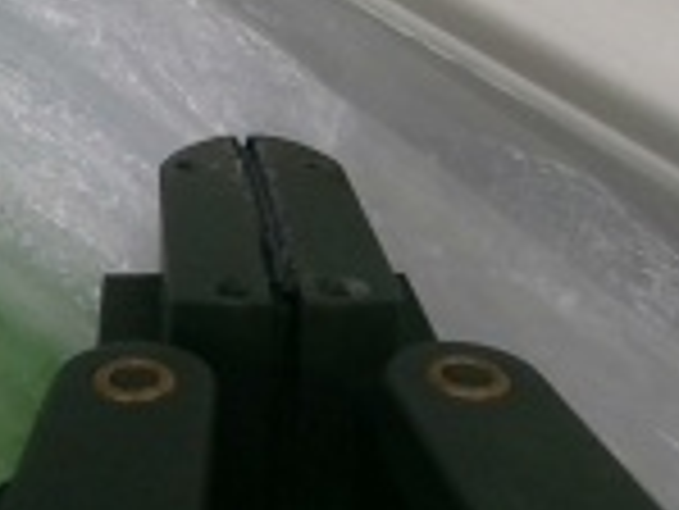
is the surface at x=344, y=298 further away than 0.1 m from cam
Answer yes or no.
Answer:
No
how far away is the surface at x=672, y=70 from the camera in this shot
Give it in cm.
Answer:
About 12 cm
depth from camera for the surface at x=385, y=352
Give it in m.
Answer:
About 0.08 m
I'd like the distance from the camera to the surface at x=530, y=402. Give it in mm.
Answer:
About 75 mm
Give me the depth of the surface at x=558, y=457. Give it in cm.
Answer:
About 7 cm
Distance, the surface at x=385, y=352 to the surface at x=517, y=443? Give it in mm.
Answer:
About 16 mm
